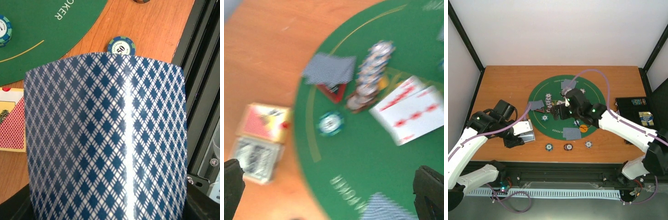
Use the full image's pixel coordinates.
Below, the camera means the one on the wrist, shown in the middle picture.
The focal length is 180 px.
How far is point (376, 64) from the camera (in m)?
0.319
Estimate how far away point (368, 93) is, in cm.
30.6
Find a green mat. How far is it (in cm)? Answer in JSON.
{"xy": [364, 184], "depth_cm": 26.8}
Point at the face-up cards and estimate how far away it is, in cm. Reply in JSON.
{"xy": [412, 110], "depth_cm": 28.3}
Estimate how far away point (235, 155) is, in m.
0.329
